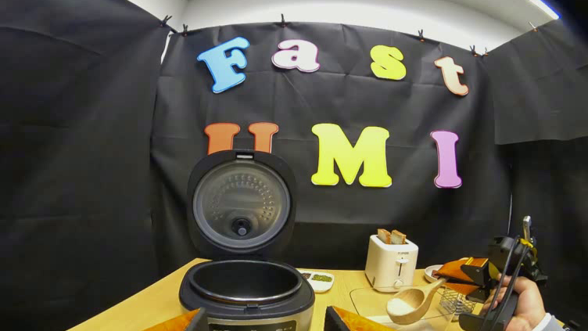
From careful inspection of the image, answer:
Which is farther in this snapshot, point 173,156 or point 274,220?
point 173,156

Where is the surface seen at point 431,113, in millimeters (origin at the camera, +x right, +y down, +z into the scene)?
(670, -311, 1073)

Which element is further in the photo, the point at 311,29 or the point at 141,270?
the point at 311,29

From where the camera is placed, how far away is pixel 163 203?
3.255ft

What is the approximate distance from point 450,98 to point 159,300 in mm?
1521

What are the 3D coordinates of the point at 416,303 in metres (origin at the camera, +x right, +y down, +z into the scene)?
(0.212, 0.246, 0.318)

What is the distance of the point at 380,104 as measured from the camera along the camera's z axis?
1.10 metres

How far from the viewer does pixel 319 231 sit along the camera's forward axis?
98.8 cm

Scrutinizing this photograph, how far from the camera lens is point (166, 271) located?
946mm

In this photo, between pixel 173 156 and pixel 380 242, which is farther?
pixel 173 156

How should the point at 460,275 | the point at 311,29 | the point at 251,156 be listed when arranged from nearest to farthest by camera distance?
the point at 460,275 < the point at 251,156 < the point at 311,29

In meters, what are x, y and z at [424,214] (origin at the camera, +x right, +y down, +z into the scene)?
(0.587, 0.225, 0.989)

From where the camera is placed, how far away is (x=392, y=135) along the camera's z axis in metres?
1.07

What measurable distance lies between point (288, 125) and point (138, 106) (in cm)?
68.3

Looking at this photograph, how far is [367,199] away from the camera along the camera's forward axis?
1.01 m

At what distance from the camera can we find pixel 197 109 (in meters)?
1.08

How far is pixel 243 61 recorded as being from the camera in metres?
1.12

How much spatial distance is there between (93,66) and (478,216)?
6.188 ft

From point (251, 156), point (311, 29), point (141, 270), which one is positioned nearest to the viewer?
point (251, 156)

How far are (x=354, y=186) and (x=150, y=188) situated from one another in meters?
0.89

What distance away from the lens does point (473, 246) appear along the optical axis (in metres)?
0.95

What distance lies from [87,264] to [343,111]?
1285mm

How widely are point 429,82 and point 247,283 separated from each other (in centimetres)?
129.6
